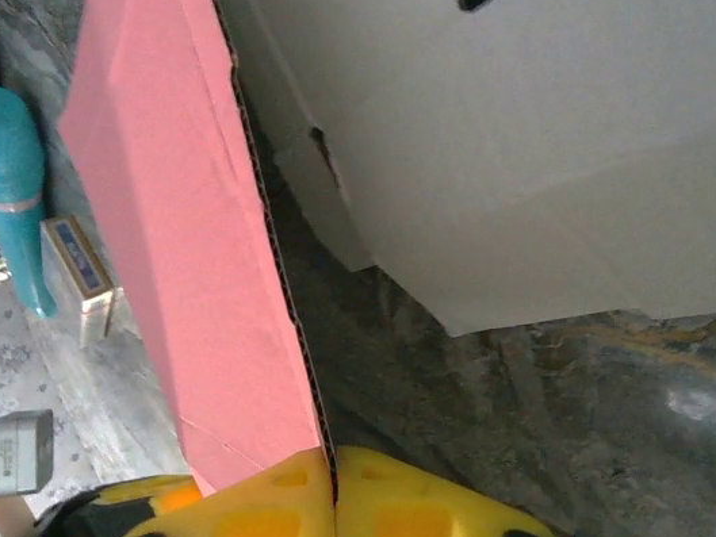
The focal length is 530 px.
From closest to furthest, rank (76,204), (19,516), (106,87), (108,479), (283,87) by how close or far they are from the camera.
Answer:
1. (283,87)
2. (106,87)
3. (19,516)
4. (76,204)
5. (108,479)

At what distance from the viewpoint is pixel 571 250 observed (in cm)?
8.7

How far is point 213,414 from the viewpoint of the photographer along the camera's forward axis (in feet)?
0.72

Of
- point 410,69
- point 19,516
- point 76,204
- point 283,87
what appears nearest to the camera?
point 410,69

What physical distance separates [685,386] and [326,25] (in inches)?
3.64

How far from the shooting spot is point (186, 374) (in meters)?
0.23

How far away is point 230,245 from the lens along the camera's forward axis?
0.15 metres

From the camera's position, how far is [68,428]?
2.423 feet

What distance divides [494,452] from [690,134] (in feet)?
0.30

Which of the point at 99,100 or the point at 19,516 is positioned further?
the point at 19,516

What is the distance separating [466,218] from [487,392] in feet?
0.16

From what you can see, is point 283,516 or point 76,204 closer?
point 283,516

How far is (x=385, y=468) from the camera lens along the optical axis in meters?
0.08

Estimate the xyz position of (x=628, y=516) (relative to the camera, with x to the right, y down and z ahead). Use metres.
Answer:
(0.055, 0.051, 0.109)

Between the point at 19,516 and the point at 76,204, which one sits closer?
the point at 19,516

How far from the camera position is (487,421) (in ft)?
0.42

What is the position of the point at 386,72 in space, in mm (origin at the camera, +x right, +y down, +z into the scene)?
(5, -36, 96)

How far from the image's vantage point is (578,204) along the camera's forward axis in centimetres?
8.0

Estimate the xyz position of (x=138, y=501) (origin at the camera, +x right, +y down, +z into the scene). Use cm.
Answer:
(-12.3, 13.1, 28.8)

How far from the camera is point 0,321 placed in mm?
690

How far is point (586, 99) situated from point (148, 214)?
0.552 feet

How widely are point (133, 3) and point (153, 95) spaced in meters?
0.03

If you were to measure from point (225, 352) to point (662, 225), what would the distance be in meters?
0.15
